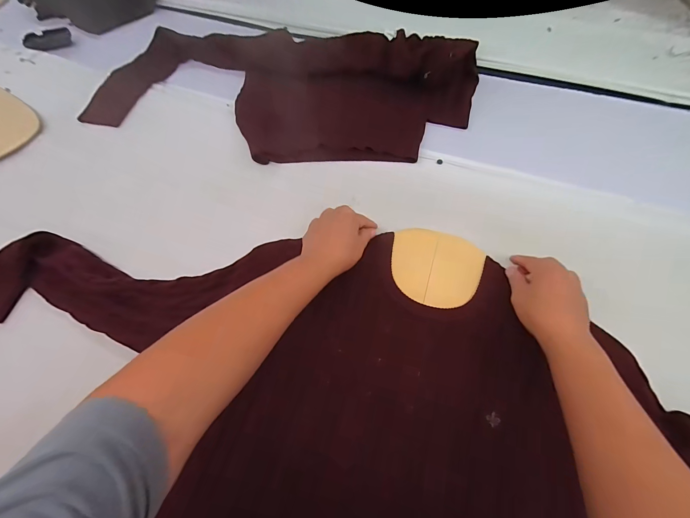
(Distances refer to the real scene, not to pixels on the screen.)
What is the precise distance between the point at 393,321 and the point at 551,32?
0.79 meters

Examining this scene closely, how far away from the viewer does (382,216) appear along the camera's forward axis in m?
0.52

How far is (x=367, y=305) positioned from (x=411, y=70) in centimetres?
50.0

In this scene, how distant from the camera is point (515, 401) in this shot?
381mm

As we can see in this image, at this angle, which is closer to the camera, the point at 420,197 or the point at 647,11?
the point at 420,197

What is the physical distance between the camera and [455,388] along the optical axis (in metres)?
0.40

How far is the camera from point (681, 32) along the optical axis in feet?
2.23

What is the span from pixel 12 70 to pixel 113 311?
70.3 centimetres

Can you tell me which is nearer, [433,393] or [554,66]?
[433,393]

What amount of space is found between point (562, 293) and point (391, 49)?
59.3 centimetres

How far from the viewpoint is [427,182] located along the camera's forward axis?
21.10 inches

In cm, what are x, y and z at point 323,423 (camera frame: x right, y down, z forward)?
(-2.8, 21.8, 40.5)

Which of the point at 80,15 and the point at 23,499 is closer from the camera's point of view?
the point at 23,499

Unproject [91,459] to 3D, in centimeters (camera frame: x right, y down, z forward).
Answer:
(-14.9, 11.7, 17.8)

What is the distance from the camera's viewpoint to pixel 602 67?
0.66 metres

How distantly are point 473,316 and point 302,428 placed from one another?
0.28 meters

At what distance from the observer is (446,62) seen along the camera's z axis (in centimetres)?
61.9

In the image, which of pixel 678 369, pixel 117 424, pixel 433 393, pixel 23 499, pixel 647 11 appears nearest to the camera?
pixel 23 499

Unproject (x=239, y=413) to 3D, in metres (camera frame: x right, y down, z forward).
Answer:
(-0.135, 0.199, 0.390)

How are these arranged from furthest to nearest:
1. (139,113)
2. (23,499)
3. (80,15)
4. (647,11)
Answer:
(80,15) → (647,11) → (139,113) → (23,499)

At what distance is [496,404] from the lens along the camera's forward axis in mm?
386

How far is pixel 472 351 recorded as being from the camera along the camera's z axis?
0.41m

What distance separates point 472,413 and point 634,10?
1008 mm
